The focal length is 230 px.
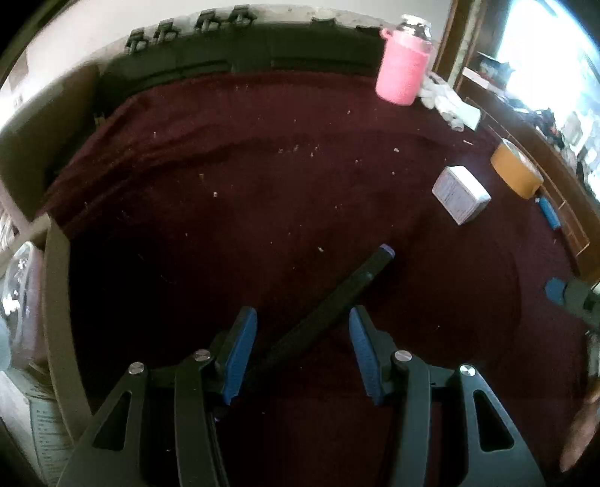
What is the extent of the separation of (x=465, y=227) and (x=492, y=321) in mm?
92

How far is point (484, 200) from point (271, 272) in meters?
0.19

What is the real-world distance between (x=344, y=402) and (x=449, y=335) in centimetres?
8.2

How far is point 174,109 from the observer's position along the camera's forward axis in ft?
0.82

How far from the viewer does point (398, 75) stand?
27.3 cm

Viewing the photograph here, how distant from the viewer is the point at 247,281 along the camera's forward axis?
13.2 centimetres

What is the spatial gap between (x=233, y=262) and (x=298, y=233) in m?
0.05

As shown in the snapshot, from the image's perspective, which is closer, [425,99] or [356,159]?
[356,159]

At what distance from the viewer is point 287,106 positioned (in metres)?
0.26

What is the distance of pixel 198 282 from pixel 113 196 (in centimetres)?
13.8

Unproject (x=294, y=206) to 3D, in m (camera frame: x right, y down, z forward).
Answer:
(-0.005, -0.034, 0.165)

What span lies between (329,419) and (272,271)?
3.60 inches

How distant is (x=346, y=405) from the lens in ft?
0.33

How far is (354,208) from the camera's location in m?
0.17

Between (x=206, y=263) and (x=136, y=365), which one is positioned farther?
(x=206, y=263)

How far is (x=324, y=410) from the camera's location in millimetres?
98

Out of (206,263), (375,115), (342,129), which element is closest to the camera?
(206,263)

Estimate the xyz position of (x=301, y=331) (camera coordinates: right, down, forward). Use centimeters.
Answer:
(0.0, 3.9, 10.9)

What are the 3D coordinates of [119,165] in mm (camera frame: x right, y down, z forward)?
(-197, -96, 177)

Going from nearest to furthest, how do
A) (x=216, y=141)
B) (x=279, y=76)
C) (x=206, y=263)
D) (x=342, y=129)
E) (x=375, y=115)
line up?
1. (x=206, y=263)
2. (x=216, y=141)
3. (x=342, y=129)
4. (x=375, y=115)
5. (x=279, y=76)

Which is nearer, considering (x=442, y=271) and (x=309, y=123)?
(x=442, y=271)

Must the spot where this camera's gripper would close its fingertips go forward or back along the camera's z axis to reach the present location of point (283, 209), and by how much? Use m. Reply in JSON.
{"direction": "forward", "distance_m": 0.033}

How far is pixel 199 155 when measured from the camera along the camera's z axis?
19.1 cm

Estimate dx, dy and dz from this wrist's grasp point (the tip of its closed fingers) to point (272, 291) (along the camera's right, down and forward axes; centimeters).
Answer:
(-1.6, -1.3, 0.0)

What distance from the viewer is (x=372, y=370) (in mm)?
75

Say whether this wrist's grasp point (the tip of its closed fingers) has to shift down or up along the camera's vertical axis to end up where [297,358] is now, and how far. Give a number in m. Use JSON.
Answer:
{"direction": "down", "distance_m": 0.020}

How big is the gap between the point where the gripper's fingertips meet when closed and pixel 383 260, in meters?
0.06
